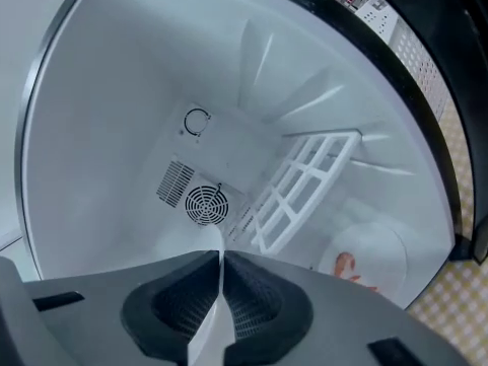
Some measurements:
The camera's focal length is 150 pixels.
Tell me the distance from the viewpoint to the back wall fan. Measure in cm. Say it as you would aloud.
twenty-eight centimetres
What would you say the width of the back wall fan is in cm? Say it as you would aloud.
eight centimetres
